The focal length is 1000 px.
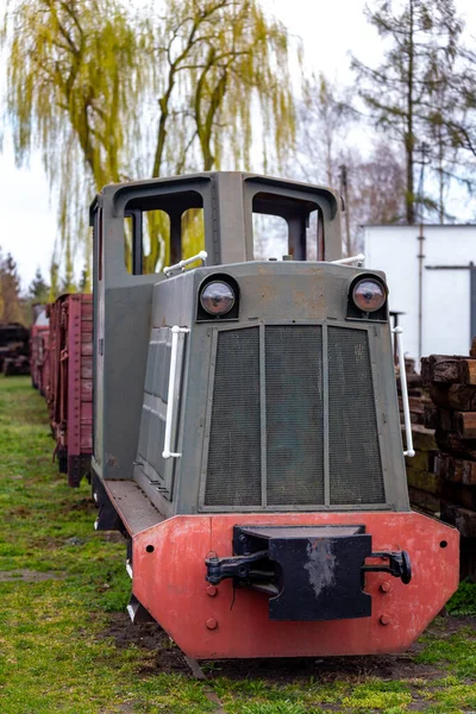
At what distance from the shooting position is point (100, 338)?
7176 millimetres

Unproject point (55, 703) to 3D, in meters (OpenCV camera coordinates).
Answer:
(-0.87, 1.66, 4.80)

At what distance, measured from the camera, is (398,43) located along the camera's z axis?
117 ft

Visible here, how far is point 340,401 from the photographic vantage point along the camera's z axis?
17.1 ft

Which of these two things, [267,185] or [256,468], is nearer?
[256,468]

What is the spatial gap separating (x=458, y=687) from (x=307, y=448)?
4.56 ft

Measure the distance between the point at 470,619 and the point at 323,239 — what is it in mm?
2636

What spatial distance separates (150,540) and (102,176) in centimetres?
1565

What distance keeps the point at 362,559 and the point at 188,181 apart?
9.40 feet

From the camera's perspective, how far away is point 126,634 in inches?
238

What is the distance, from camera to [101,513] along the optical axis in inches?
266

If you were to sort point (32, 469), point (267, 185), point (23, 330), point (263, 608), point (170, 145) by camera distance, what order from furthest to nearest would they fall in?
point (23, 330) → point (170, 145) → point (32, 469) → point (267, 185) → point (263, 608)

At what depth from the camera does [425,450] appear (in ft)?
25.7

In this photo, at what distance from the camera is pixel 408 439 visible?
5453mm

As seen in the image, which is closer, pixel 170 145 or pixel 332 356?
pixel 332 356

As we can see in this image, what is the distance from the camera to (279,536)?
15.8ft

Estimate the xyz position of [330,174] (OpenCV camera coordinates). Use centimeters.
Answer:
(419, -829, 4553)

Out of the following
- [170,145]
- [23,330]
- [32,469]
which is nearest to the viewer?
[32,469]

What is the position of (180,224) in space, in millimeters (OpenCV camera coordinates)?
(-412, -947, 7160)

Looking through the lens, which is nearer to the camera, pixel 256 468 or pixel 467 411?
pixel 256 468

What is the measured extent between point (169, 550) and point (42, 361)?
62.4 ft

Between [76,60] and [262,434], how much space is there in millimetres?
16682

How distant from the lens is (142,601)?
192 inches
